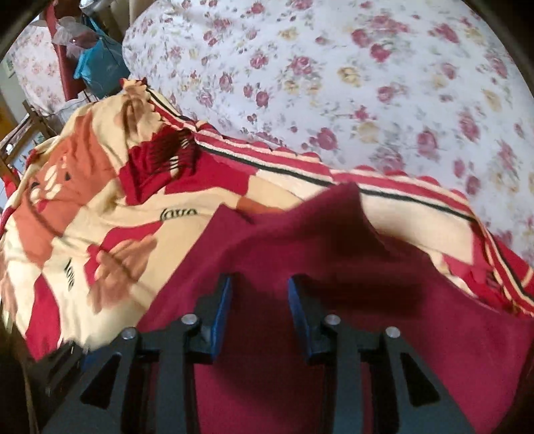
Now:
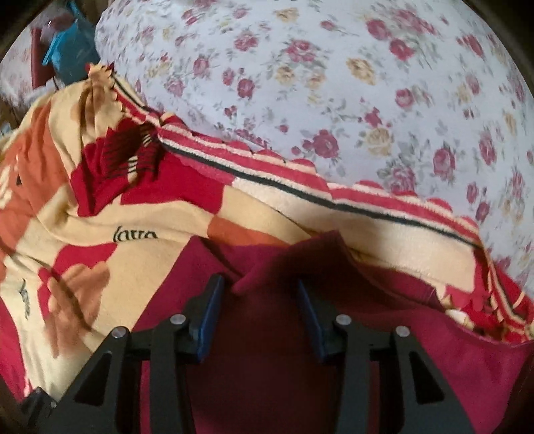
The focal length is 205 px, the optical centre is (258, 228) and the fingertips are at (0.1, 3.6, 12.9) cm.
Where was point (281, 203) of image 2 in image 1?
[294, 187]
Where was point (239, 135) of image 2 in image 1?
[260, 136]
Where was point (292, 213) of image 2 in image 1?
[303, 194]
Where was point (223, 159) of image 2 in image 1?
[248, 156]
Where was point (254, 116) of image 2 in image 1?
[270, 121]
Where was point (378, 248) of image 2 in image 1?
[377, 222]
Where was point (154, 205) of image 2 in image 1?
[193, 193]
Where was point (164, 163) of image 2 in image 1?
[201, 160]
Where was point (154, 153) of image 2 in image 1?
[192, 153]
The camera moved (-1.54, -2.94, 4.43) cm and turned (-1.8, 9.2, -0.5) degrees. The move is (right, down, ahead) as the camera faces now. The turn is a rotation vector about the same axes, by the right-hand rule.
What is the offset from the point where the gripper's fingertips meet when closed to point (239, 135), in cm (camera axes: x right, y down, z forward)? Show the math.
In image 1: (260, 136)
Lens distortion: too large to triangulate
Estimated depth ~ 18.8 cm
Right of the camera ~ -1.9 cm
Down from the camera ~ -9.2 cm
Offset = (right, down, depth) - fingertips = (-1.9, -9.2, 18.8) - (0.1, 3.6, 12.9) = (-2.0, -12.8, 5.9) cm
Between the fingers? no
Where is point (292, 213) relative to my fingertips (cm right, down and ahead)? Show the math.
In image 1: (303, 194)
Lens distortion: small
With the camera's turn undone = (303, 194) rotated by (1.8, -9.2, 0.5) degrees = (270, 188)
Shift in y = 188 - 213 = -25 px
Pixels from centre = 188 - 228 = -40 px
Depth = (focal length * move down - pixels from centre * move ahead) / shift = (205 * (-2.94) - (-40) * 4.43) / (-25) = (-602.7 - (-177.2)) / (-25) = -425.5 / (-25) = 17.0 cm
Right of the camera = (x - centre x) * depth / focal length = (292 - 258) * 17.0 / 205 = 2.8 cm
Down from the camera = (y - centre y) * depth / focal length = (213 - 228) * 17.0 / 205 = -1.2 cm
Offset = (right, down, depth) - fingertips = (2.8, -1.2, 17.0) - (0.1, 3.6, 12.9) = (2.7, -4.8, 4.1) cm
Between the fingers? no
